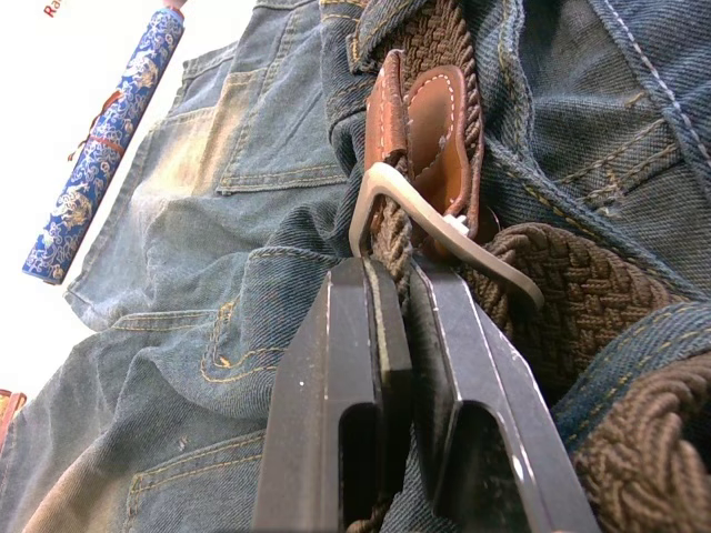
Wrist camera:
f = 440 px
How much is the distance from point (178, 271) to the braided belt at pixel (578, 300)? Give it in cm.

22.9cm

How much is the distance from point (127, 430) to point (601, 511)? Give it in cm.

23.9cm

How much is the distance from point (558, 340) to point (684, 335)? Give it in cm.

2.3cm

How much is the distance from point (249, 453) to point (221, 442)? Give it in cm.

2.0cm

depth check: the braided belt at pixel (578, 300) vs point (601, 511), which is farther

the braided belt at pixel (578, 300)

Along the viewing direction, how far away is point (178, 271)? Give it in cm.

26.0cm

